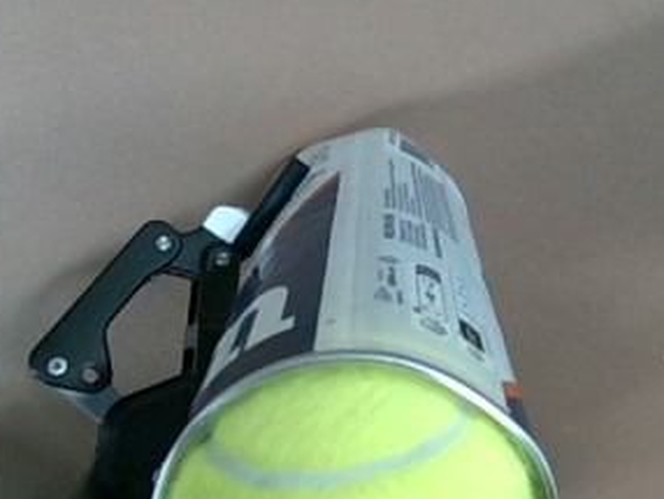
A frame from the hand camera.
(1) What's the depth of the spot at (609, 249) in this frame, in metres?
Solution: ~0.360 metres
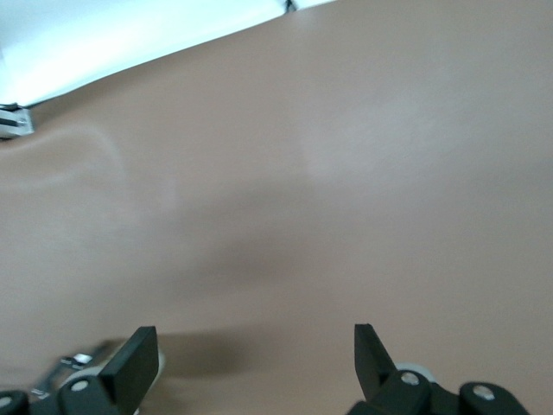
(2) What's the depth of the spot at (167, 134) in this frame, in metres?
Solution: ~0.511 metres
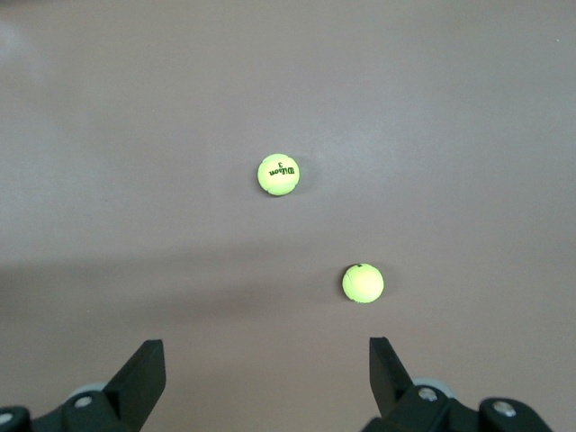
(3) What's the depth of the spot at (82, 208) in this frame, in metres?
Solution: ~0.615 metres
